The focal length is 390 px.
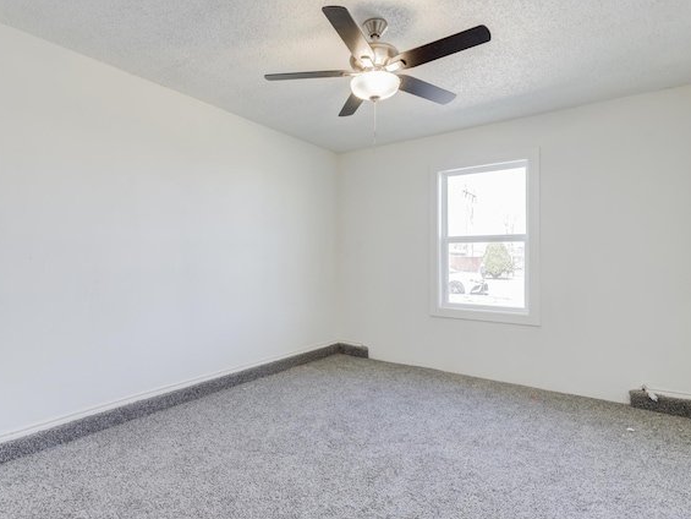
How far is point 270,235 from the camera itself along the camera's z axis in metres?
3.84

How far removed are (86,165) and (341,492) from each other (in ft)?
8.05

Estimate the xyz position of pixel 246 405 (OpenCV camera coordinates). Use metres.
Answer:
(-0.75, 1.11, 2.95)

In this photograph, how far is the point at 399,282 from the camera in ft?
13.8

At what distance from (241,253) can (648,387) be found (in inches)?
134

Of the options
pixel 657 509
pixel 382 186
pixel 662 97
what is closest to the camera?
pixel 657 509

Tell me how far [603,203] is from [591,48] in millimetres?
1262

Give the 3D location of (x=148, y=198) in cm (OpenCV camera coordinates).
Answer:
(-144, -44, 282)

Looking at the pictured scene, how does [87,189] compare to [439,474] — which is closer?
[439,474]

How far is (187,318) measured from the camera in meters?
3.08

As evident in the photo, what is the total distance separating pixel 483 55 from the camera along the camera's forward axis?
2453mm

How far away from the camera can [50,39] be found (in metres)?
2.28

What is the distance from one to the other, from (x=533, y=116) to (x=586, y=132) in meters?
0.44

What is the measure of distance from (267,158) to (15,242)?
216 cm

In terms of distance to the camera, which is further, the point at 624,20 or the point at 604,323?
the point at 604,323

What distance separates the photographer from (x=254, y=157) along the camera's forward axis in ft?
12.0

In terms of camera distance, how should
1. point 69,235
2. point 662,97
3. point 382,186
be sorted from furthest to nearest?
point 382,186, point 662,97, point 69,235

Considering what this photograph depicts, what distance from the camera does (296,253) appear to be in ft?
13.6

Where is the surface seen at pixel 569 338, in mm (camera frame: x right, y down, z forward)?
(1846, 651, 3287)

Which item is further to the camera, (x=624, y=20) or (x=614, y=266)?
(x=614, y=266)

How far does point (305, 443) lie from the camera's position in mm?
2362

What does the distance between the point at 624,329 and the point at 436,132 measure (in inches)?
92.0

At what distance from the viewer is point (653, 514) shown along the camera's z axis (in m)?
1.76
